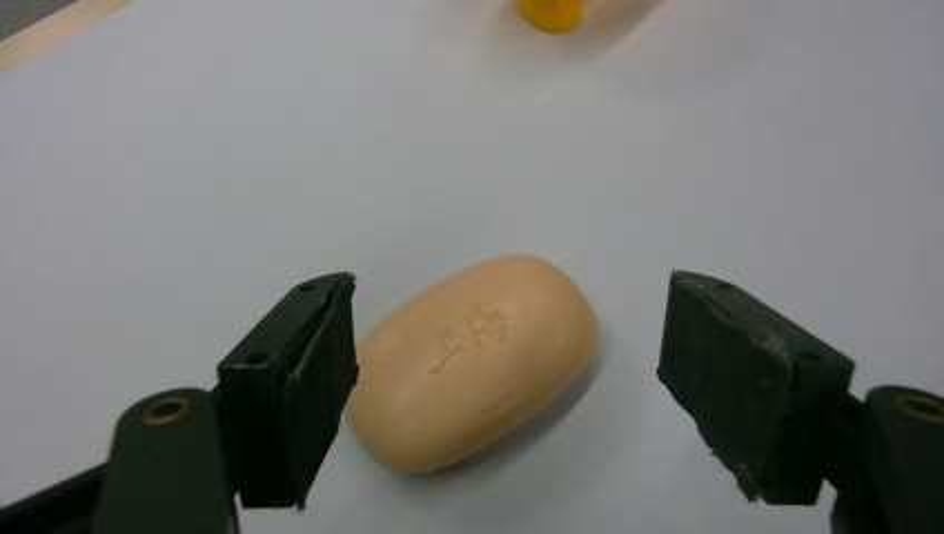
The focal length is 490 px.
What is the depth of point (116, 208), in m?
0.261
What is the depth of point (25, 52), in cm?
35.2
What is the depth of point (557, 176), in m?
0.229
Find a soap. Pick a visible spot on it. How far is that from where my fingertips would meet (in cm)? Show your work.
Where the fingertips would meet: pixel (513, 299), depth ≈ 11.4 cm
Soap: pixel (473, 359), depth ≈ 16.0 cm
Forward = object depth − fingertip depth = 16.0 − 11.4 = 4.6 cm
Right of the fingertips ≈ -0.9 cm
Down from the fingertips ≈ 2.3 cm
Straight-line distance = √(forward² + right² + down²) = √(4.6² + (-0.9)² + 2.3²) = 5.2 cm
